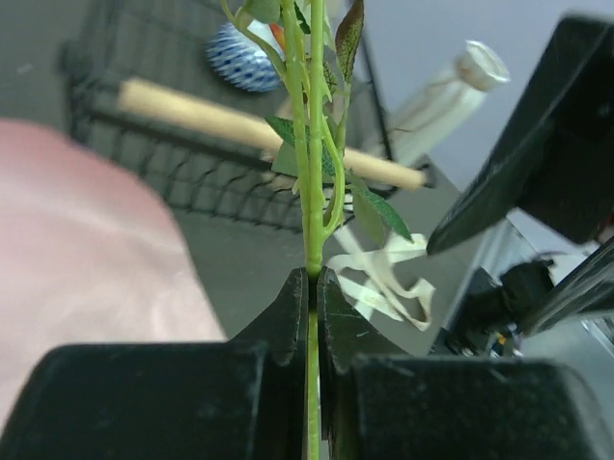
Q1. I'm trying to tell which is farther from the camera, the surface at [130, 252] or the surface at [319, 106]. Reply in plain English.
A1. Farther: the surface at [130, 252]

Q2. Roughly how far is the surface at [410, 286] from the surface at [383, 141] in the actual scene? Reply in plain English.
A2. About 237 mm, straight-line.

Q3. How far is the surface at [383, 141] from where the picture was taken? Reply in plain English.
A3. It's 444 mm away.

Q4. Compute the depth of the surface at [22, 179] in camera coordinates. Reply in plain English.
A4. It's 362 mm away.

